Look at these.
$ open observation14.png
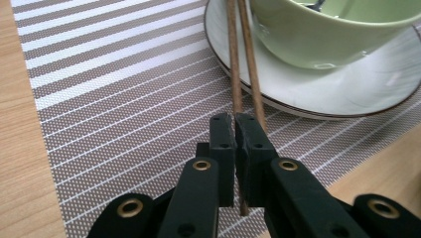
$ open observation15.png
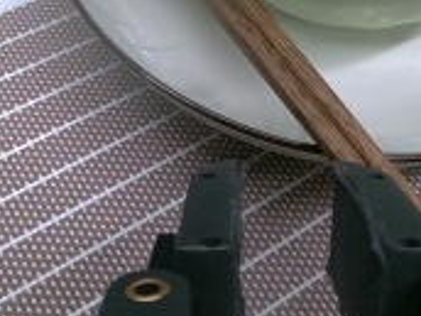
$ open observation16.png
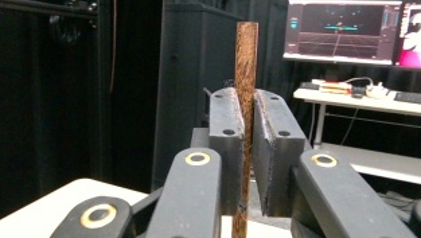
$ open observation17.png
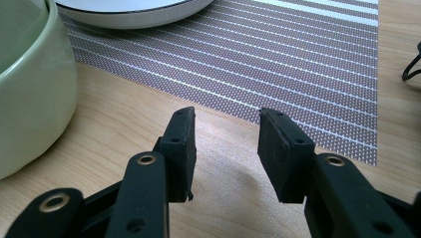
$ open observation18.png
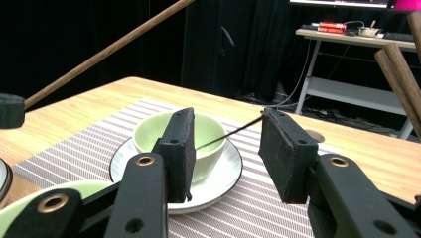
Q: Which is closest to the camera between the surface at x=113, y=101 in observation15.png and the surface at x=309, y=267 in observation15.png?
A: The surface at x=309, y=267 in observation15.png
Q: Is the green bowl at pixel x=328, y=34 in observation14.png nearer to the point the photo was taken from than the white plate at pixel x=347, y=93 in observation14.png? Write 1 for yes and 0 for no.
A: 1
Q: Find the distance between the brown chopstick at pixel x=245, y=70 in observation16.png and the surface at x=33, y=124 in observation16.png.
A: Roughly 53.5 in
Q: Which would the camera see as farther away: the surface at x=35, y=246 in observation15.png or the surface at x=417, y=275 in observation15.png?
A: The surface at x=35, y=246 in observation15.png
